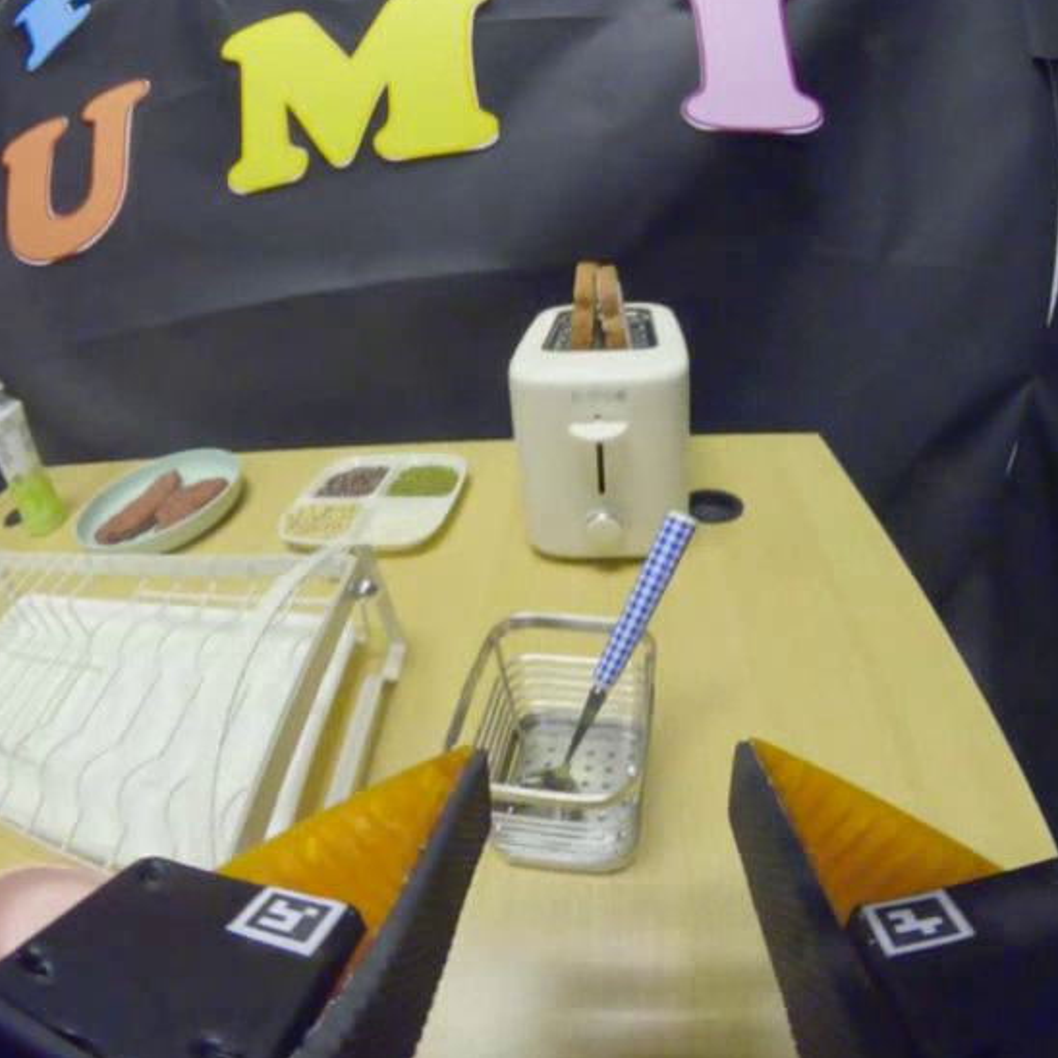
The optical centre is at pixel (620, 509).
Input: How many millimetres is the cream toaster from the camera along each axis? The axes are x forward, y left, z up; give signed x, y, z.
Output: (375, 14, 81)
